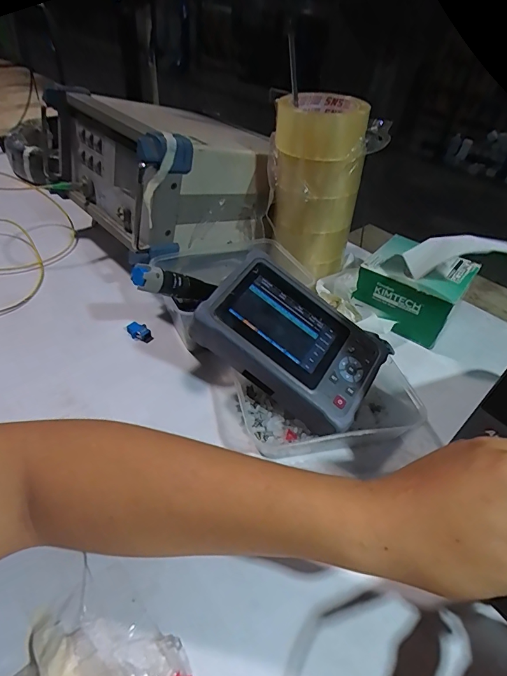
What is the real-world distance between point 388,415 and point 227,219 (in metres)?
0.313

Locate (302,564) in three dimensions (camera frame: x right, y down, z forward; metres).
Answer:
(0.037, 0.170, 0.299)

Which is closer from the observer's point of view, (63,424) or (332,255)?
(63,424)

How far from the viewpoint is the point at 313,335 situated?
37.8 centimetres

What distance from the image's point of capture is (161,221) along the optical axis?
459mm

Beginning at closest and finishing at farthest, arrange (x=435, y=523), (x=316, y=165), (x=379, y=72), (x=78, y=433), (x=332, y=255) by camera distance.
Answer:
1. (x=435, y=523)
2. (x=78, y=433)
3. (x=316, y=165)
4. (x=332, y=255)
5. (x=379, y=72)

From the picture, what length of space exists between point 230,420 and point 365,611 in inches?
7.41

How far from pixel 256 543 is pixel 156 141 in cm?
37.7

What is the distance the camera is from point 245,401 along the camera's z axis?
0.399m

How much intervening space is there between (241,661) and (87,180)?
572mm

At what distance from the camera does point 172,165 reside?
0.424 meters

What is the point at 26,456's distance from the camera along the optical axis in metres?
0.252

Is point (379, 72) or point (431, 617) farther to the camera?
point (379, 72)

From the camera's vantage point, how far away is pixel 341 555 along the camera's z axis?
0.713ft

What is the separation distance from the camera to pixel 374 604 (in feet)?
0.936

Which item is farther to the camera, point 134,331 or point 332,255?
point 332,255

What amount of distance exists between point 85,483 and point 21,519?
0.137 ft

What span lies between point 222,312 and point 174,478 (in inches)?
6.32

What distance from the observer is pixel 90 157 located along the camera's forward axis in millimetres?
545

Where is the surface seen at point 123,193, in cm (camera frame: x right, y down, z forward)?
(-16.1, -17.9, 49.4)

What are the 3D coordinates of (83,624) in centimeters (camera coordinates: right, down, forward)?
(-11.1, 18.7, 26.0)

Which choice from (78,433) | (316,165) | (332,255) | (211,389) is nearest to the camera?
(78,433)

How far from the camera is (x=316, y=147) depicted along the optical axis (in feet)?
1.466
